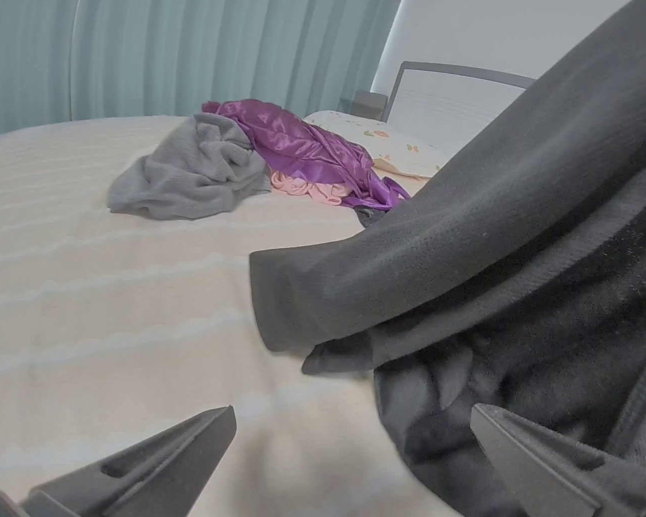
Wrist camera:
How far is pixel (127, 241) from where the picture was taken, in inches? Number only. 10.1
Measured from the camera, is pixel (211, 239) farther than pixel (351, 181)? Answer yes or no. no
What is the Euclidean distance between pixel (492, 422) and pixel (211, 239), in inches? Number only. 11.8
What's the straight distance from pixel (329, 170) over to pixel (351, 181), in inches? Number only. 1.8
